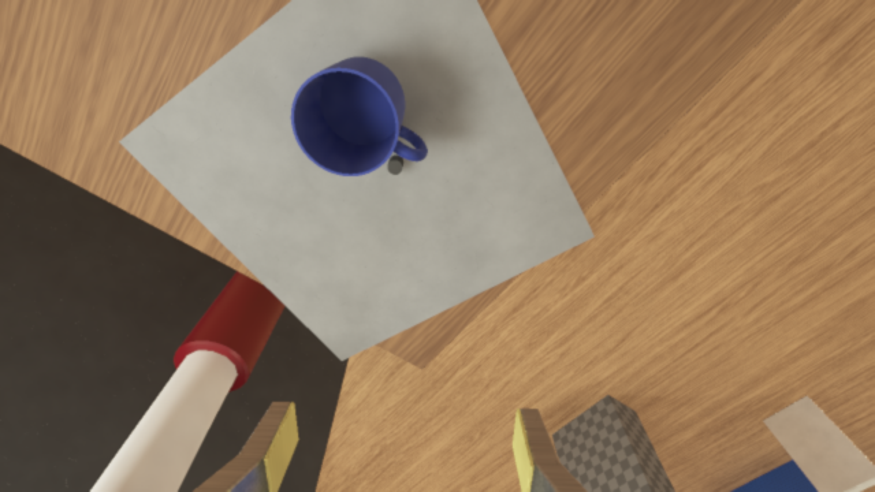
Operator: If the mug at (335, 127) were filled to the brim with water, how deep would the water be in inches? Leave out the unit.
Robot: 3.0
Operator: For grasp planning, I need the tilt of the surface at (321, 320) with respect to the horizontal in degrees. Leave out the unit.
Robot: 0
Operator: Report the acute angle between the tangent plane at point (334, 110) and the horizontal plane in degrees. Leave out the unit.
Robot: 0
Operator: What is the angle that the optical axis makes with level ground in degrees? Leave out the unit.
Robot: 60
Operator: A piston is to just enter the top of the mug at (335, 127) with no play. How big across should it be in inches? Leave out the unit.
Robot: 2.9
